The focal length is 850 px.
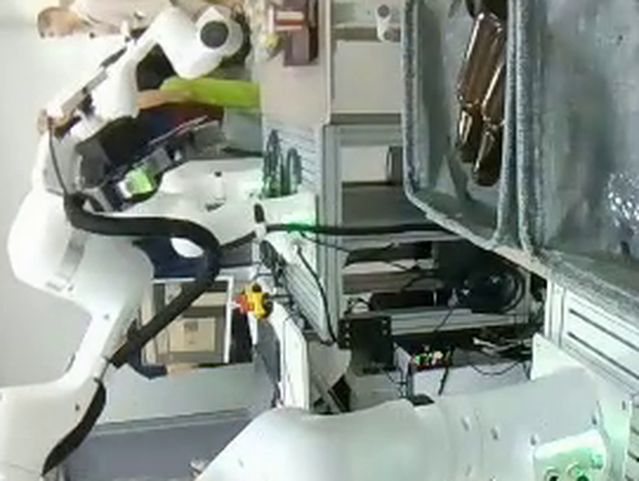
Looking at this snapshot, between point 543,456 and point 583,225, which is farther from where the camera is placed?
point 543,456

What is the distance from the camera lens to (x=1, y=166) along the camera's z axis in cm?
490.0

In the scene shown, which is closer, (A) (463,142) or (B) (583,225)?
(B) (583,225)

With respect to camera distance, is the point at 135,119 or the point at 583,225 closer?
the point at 583,225

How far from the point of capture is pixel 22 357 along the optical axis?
5.045 metres

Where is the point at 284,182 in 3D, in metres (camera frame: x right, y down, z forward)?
(-0.104, -0.168, 2.473)

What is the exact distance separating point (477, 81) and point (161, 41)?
362 millimetres

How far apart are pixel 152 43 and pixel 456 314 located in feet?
4.896

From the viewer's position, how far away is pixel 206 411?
4325 mm

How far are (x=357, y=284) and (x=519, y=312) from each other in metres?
0.459

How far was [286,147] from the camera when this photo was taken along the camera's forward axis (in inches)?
97.03

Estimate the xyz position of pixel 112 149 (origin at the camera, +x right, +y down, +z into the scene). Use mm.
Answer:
(-216, -96, 870)

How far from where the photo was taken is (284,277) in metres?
2.469

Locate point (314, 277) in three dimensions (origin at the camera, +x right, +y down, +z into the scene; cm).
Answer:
(-1.3, 9.3, 219.6)

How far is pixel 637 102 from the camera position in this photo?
0.548m

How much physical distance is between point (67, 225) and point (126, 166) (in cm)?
11.1

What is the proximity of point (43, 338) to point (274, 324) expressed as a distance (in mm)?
2993

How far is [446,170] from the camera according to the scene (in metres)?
0.876

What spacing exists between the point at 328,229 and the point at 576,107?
4.741ft

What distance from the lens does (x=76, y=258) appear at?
930mm

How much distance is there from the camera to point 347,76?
6.921ft
